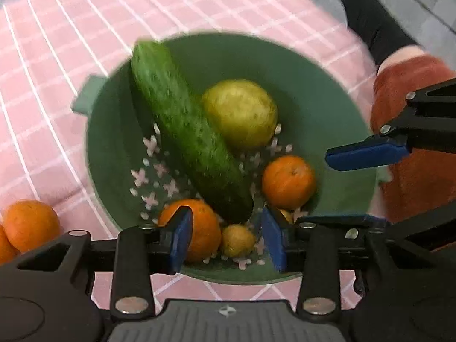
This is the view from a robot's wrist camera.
[request] In relation to the green bowl at <318, 116>, is the cucumber at <211, 168> right or left in the image?
[reply] left
[request] When the cucumber at <211, 168> is moved to the green bowl at <318, 116>, is the motion up or down in the image?
[reply] up
[request] Hey, can you tell me if the cucumber at <211, 168> is wider than 7 cm? (yes/no)
[reply] No
